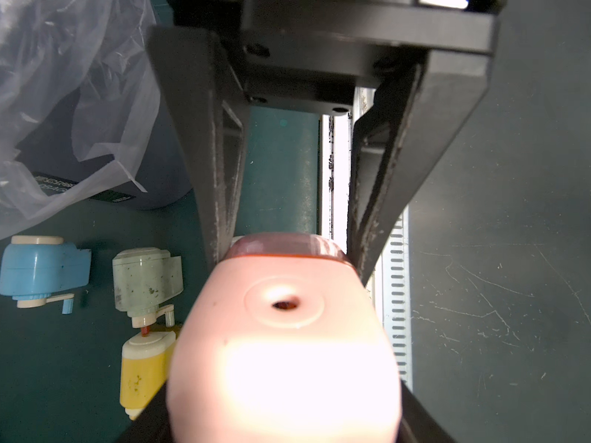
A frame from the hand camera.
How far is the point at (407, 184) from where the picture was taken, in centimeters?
It's roughly 7.9 cm from the lens.
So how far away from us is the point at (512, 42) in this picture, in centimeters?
Somewhere near 41.1 cm.
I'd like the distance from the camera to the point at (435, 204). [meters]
Close to 0.382 m.
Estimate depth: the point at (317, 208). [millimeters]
Roughly 382 mm.
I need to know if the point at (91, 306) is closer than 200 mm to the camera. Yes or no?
no
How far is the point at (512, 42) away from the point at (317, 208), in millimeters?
They're about 401 mm apart.
